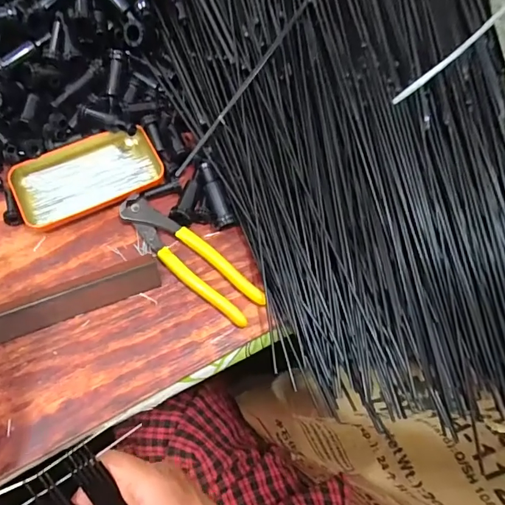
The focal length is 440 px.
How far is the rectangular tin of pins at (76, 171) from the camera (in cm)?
43.9
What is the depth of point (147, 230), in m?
0.407
